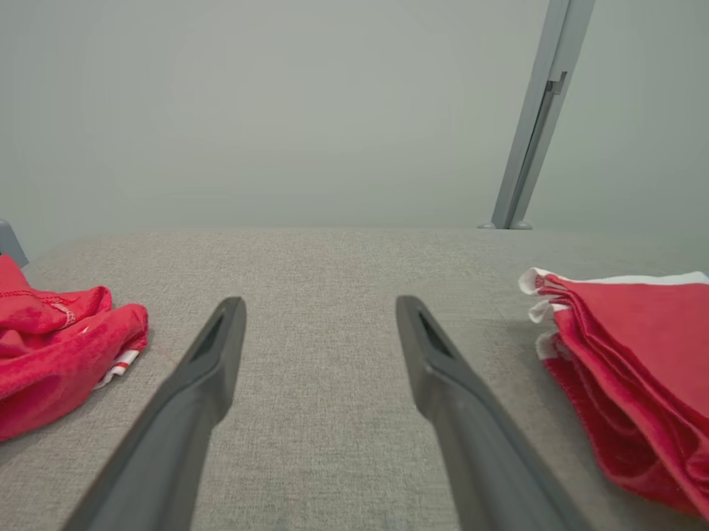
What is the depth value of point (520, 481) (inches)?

About 2.2 in.

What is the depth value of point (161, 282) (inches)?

About 12.5 in.

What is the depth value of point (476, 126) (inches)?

About 25.8 in.

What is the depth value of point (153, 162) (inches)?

About 25.9 in.

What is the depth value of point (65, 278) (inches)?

About 12.8 in.

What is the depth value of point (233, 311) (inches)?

About 3.6 in.

